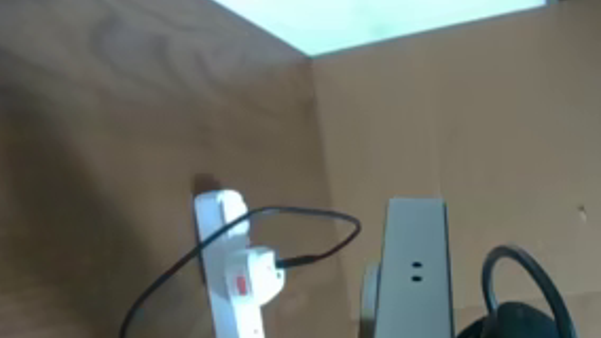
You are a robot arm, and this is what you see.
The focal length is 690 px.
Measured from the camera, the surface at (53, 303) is 442 mm away.
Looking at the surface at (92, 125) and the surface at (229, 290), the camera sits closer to the surface at (92, 125).
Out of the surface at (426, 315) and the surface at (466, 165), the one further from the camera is the surface at (466, 165).
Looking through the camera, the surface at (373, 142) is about 1029 mm away.
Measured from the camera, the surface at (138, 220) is 549 mm away.
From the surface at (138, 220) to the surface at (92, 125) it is 81 mm.
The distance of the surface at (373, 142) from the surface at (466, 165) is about 144 mm.
